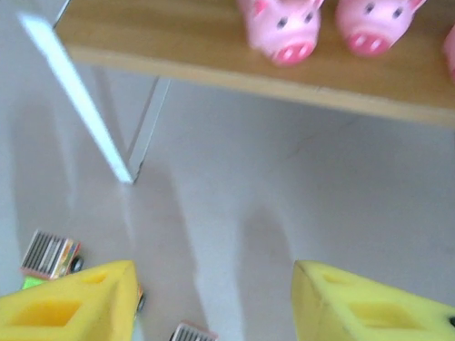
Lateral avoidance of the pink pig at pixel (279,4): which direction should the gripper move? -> left
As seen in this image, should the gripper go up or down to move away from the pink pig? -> down
